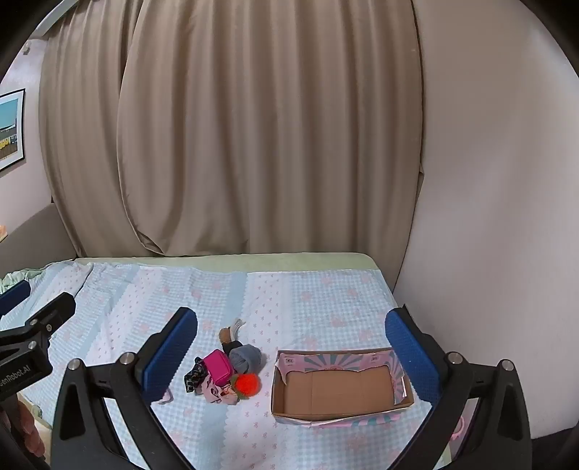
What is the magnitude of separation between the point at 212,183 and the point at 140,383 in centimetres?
85.6

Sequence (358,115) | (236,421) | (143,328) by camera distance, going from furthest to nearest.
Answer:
(358,115)
(143,328)
(236,421)

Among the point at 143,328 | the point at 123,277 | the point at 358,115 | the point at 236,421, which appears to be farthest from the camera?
the point at 123,277

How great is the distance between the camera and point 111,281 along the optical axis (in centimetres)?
75.7

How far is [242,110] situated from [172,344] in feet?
2.673

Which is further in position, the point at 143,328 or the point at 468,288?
the point at 143,328

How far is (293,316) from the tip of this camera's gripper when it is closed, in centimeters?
55.6

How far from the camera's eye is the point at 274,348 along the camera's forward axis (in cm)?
56.4

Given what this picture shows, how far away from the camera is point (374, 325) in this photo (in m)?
0.609

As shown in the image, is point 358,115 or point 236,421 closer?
point 236,421

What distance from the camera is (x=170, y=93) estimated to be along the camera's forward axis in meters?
0.596

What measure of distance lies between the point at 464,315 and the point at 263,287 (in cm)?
67.3

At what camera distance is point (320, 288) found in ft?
2.484

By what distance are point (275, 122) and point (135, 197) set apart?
0.670m

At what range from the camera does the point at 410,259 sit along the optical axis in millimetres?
842

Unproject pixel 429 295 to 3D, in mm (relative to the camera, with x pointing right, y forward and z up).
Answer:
(512, 699, -182)

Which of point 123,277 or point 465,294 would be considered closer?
point 465,294

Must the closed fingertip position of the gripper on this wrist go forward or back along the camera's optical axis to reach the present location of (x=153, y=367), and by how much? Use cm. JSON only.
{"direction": "back", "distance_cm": 6.7}

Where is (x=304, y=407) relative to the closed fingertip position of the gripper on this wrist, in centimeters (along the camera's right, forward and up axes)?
(3.0, 28.4, -33.2)

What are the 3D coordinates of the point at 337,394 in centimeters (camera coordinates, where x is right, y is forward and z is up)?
(11.0, 43.4, -35.0)

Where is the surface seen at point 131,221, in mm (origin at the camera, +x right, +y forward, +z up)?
(-728, 825, 114)

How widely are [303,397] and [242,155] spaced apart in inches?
32.14

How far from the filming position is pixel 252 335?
0.600m

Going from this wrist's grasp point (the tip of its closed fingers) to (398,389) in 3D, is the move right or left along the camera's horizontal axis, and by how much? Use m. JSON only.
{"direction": "right", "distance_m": 0.245}

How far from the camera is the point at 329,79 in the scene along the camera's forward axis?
600 millimetres

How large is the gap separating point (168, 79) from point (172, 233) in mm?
664

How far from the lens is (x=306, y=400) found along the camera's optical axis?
428mm
